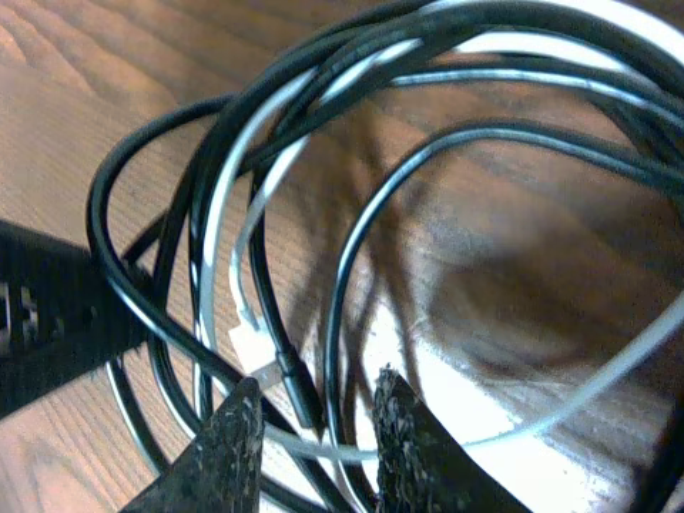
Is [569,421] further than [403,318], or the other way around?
[403,318]

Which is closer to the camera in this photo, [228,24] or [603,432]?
[603,432]

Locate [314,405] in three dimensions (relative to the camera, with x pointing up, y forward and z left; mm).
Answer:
(-44, 137, 8)

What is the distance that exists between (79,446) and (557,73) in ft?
0.849

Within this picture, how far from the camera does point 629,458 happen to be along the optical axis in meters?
0.103

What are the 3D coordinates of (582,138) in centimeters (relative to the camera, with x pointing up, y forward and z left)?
(2.5, 10.3, -5.1)

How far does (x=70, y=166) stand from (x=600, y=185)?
0.741 ft

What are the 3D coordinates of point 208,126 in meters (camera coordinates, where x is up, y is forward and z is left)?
(0.048, 0.166, 0.049)

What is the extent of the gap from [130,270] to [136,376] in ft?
0.385

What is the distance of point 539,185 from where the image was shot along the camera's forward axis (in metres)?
0.110

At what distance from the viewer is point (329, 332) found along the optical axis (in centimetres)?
13.6

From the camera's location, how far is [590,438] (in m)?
0.107

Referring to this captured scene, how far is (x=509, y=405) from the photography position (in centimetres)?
11.5

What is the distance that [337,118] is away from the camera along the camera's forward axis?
0.451ft

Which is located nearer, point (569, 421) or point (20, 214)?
point (569, 421)

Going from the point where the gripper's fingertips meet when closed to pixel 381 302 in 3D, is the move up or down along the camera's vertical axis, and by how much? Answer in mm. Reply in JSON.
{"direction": "up", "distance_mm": 21}

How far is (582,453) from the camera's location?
0.353 feet

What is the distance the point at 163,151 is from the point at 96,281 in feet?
0.330

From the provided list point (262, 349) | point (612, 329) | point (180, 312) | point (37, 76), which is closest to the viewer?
point (612, 329)

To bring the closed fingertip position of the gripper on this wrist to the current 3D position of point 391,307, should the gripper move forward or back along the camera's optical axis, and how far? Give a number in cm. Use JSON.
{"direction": "forward", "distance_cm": 3.6}

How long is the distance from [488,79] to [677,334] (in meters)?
0.067

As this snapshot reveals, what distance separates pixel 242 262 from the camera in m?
0.158

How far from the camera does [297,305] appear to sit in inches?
5.84

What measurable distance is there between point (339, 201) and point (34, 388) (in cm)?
9.0

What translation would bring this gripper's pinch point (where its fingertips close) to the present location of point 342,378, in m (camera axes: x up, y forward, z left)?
(-0.002, 0.046, -0.008)

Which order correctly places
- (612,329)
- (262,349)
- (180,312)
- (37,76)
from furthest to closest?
(37,76)
(180,312)
(262,349)
(612,329)

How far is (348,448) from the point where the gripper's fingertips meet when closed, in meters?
0.046
